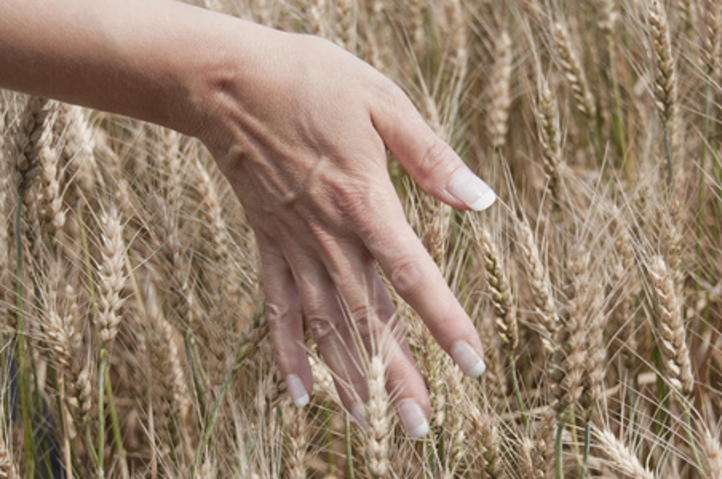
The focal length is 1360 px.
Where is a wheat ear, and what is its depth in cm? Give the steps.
Pixel: (500, 91)
Edges: (497, 149), (503, 31)
Span in the image = √((503 − 497)² + (149 − 31)²) = 118 px
Physical span ≈ 6.8 cm
Distance = focal length × physical span ÷ span in the image = 1360 × 6.8 ÷ 118 = 78.4 cm
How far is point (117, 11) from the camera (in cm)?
51.2
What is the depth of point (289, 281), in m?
0.583
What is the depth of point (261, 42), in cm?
53.8
